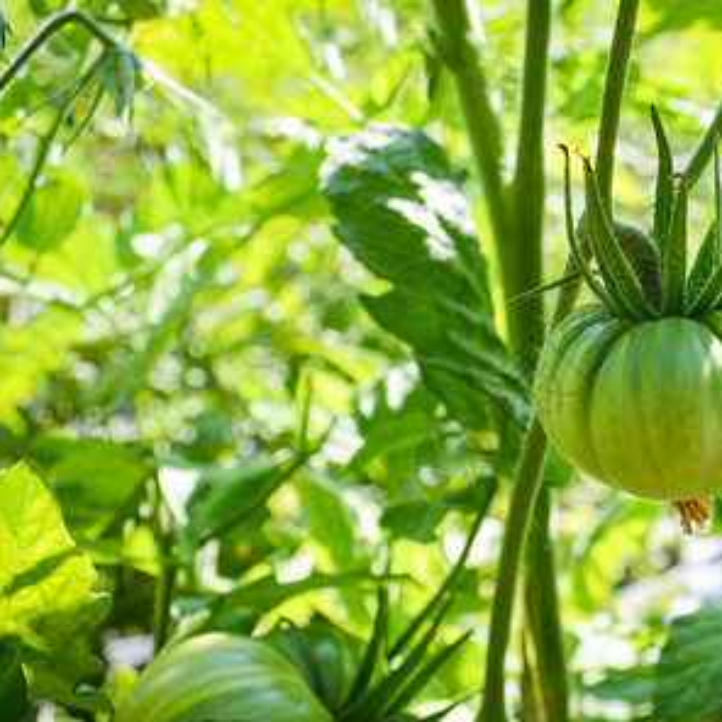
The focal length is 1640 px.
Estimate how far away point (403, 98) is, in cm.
57.9
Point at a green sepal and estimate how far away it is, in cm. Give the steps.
Location: (613, 257)
Endpoints: (584, 159), (637, 318)
Size in the image = sqrt((637 - 584)^2 + (318 - 159)^2) = 168 px
True size: about 3.6 cm
Distance = focal length * true size / size in the image = 1640 * 3.6 / 168 = 35.1 cm
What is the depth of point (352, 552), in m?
0.53
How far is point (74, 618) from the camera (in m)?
0.40
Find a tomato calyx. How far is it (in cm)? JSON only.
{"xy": [667, 245], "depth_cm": 35.6}
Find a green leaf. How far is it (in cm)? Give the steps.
Location: (423, 259)
Endpoints: (362, 132), (518, 423)
Size in the image = sqrt((518 - 362)^2 + (423 - 132)^2) = 330 px
True size: about 9.1 cm
Distance = focal length * true size / size in the image = 1640 * 9.1 / 330 = 45.2 cm
